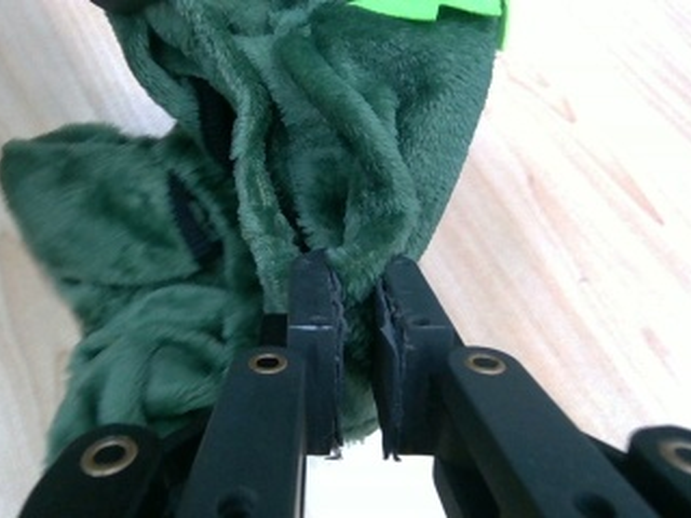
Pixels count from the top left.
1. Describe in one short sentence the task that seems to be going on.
The gripper seems to be grasping a fuzzy green fabric item to pick it up or move it.
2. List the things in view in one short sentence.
A fuzzy dark green fabric item, a bright green piece at the top edge, a black gripper and a light wood-grain surface are in view.
3. How much farther off is the fleece located at (329, 141) than the point at (465, 398)? In inches, please.
1.9
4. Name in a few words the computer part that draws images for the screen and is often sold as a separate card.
The graphics card (GPU)
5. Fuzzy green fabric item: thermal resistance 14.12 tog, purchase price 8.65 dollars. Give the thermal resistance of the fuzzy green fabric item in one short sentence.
The thermal resistance of the fuzzy green fabric item is 14.12 tog.
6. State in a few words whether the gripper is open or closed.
Mostly closed, on the fabric
